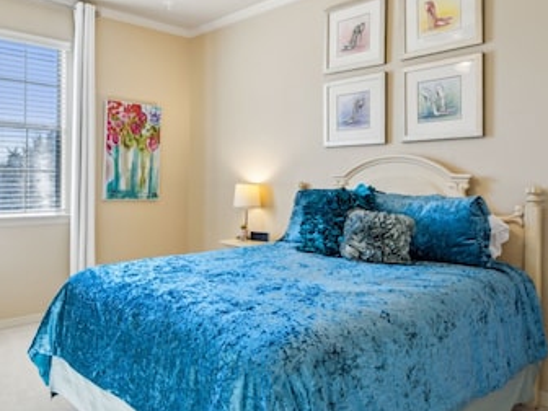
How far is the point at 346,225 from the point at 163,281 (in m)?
1.24

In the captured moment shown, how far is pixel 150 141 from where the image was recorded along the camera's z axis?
4427mm

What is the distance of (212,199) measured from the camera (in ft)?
15.3

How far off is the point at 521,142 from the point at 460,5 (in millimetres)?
920

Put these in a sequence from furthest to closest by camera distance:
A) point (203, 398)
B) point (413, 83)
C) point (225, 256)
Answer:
point (413, 83) → point (225, 256) → point (203, 398)

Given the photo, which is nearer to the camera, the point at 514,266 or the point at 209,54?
the point at 514,266

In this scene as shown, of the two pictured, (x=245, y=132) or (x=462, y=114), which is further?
(x=245, y=132)

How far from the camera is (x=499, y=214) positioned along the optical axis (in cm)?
301

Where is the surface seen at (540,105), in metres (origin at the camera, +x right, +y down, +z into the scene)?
(1.45, -0.57, 2.87)

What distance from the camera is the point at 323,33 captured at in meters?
3.73

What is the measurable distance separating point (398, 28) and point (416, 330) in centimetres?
229

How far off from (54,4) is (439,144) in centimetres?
323

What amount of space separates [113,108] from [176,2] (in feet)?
3.63

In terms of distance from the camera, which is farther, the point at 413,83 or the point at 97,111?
the point at 97,111

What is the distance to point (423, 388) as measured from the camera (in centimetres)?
180

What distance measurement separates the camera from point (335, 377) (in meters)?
1.47

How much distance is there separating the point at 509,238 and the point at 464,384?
119 centimetres

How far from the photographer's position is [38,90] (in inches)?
145

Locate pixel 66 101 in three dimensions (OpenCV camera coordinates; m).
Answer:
(-1.84, -0.92, 3.85)

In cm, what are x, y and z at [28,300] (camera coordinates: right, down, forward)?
(-206, 80, 370)

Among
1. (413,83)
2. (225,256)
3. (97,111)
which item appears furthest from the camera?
(97,111)

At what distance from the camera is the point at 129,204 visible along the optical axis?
14.2 ft

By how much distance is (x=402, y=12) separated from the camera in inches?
131
